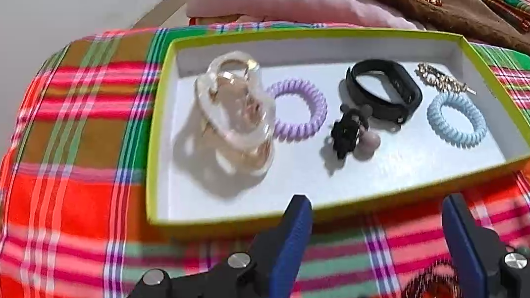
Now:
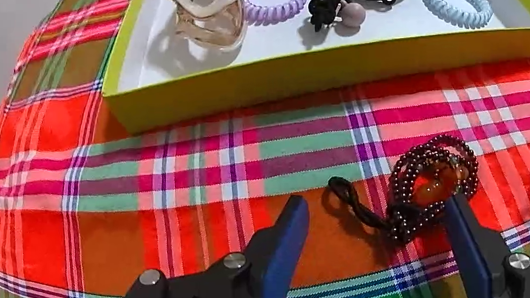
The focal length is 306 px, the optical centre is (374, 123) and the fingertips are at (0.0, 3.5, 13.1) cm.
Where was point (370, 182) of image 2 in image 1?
out of view
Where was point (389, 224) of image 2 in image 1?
out of view
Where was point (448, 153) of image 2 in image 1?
[445, 276]
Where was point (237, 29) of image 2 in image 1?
[265, 151]
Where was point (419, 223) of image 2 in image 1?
out of view
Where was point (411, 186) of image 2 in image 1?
out of view
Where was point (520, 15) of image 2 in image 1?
[512, 135]
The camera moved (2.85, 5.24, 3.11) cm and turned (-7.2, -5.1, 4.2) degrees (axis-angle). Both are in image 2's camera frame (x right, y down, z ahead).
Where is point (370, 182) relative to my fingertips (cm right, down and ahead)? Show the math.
Match in image 1: out of view, so can't triangulate
Depth by eye ≈ 13.4 cm
Right of the camera = (x - centre x) * depth / focal length = (370 - 374) * 13.4 / 306 = -0.2 cm
Down from the camera = (y - centre y) * depth / focal length = (182 - 123) * 13.4 / 306 = 2.6 cm
From the fingertips = (right, down, depth) - fingertips = (-0.2, 2.6, 13.4) - (0.0, 3.5, 13.1) = (-0.2, -0.9, 0.3) cm
Between the fingers? maybe
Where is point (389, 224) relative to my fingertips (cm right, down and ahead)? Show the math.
Match in image 1: out of view, so can't triangulate
Depth by eye ≈ 11.7 cm
Right of the camera ≈ 0.6 cm
Down from the camera ≈ 4.1 cm
From the fingertips = (right, down, depth) - fingertips = (0.6, 4.1, 11.7) - (0.0, 3.5, 13.1) = (0.6, 0.6, -1.4) cm
Between the fingers? yes
